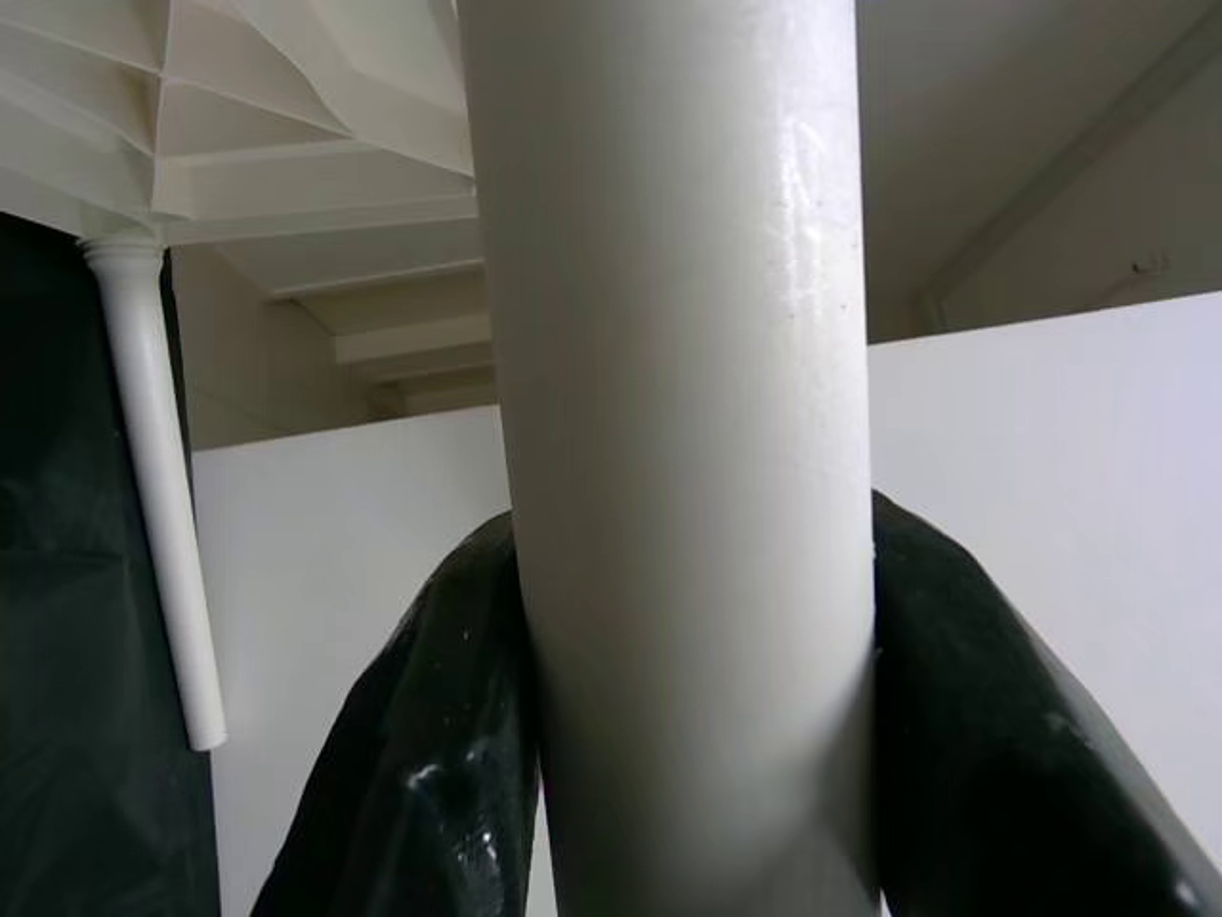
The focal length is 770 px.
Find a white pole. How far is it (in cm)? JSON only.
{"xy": [669, 172], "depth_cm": 5.6}
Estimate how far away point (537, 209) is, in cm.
6.0
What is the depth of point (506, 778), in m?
0.061
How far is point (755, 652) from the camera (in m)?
0.061
